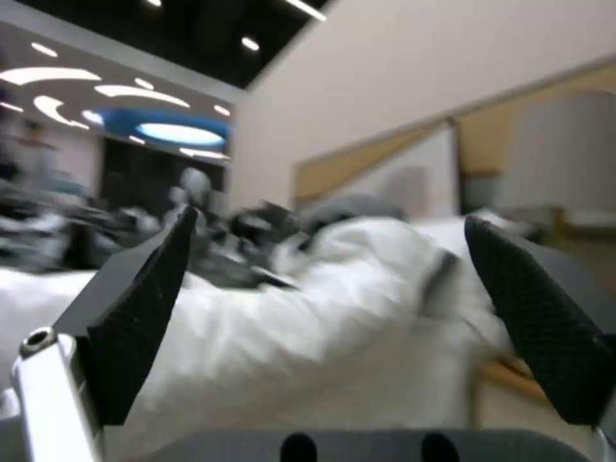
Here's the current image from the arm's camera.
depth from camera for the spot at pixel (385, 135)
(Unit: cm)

165.5 cm

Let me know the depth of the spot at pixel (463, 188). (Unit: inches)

48.7 in

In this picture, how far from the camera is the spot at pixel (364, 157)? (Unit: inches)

69.6 in

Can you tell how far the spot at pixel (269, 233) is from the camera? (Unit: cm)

153.3 cm

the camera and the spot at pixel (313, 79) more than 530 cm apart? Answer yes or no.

no

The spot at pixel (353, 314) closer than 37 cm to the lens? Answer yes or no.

no

